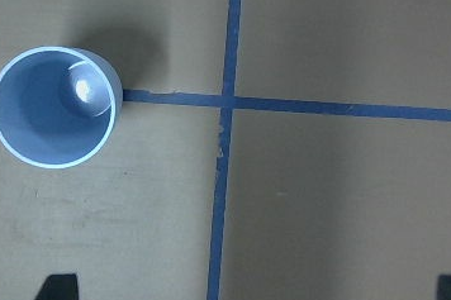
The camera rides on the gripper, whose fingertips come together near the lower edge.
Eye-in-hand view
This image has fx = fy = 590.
Query: how far left-right is the blue cup at (57, 109) relative to the hand
Result: Should be 13.4 centimeters left.
Query: Quick check: fingertips to the blue cup at (57, 109), along the approach axis, how far?
Result: Around 31.4 centimeters to go.
